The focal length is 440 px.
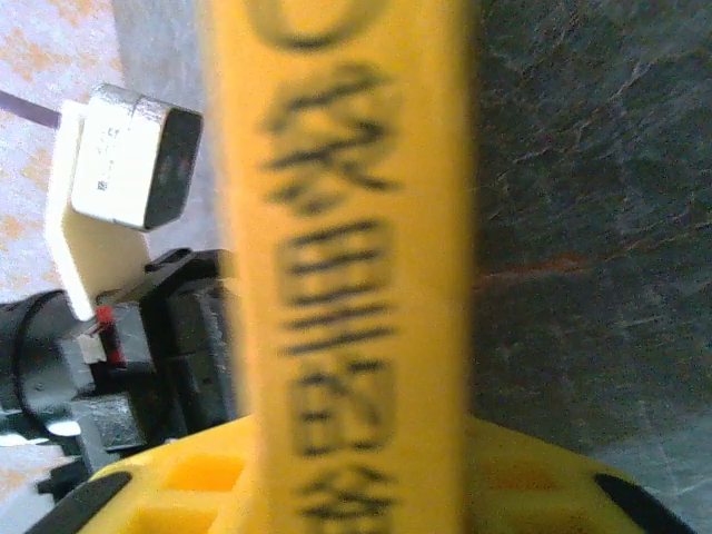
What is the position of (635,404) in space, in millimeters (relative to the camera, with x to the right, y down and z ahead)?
(71, 37, 112)

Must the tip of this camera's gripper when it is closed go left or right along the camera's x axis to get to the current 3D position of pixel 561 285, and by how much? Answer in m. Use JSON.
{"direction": "right", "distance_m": 0.057}

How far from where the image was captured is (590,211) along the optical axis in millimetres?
113

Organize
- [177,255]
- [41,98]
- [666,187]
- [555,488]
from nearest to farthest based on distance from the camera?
[555,488]
[666,187]
[177,255]
[41,98]

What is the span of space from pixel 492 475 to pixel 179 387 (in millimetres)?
113

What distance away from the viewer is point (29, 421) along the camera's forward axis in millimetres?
150

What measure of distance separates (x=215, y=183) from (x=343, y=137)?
318mm

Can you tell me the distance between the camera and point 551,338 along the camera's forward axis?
0.421 feet

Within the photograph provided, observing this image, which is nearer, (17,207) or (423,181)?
(423,181)

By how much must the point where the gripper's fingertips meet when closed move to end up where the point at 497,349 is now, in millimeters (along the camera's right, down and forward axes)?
(46, -6, 52)

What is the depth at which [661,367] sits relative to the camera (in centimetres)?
10.6

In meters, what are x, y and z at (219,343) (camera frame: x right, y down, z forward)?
(-0.046, 0.026, 0.141)

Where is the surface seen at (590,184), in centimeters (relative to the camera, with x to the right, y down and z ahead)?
(5.9, -2.0, 11.2)

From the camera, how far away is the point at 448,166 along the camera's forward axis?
0.134 feet

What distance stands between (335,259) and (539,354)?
4.37 inches

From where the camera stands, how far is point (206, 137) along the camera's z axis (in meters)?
0.333

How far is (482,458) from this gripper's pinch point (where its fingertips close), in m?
0.031

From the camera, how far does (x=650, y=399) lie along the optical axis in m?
0.109

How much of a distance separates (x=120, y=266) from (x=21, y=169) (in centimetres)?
54.2

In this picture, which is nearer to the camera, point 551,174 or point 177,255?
point 551,174

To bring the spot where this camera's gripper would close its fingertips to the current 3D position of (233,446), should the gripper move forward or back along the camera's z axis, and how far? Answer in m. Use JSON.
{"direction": "back", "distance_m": 0.022}

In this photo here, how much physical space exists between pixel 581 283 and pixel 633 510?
72 mm

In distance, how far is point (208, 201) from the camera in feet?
1.163

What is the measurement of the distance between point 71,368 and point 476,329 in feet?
0.421

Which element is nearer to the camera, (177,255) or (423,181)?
(423,181)

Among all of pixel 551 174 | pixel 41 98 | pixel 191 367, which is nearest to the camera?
pixel 551 174

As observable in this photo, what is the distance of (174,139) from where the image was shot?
0.472 feet
